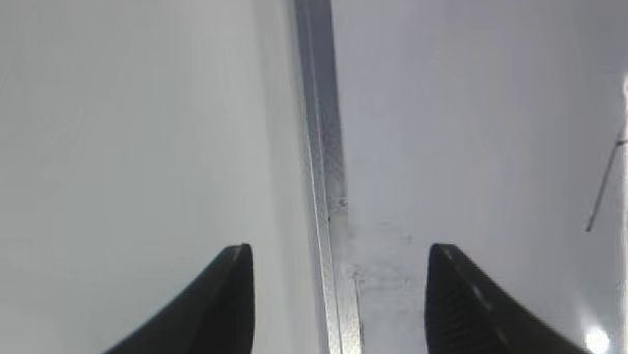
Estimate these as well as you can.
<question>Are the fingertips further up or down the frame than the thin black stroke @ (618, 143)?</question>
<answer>Down.</answer>
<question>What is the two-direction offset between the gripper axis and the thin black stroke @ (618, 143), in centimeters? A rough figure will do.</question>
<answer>14 centimeters to the right, 2 centimeters down.</answer>
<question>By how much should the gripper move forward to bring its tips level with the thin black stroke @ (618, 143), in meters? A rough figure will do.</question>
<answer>About 0.15 meters.</answer>
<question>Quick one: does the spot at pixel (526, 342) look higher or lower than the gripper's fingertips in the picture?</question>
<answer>Lower.</answer>
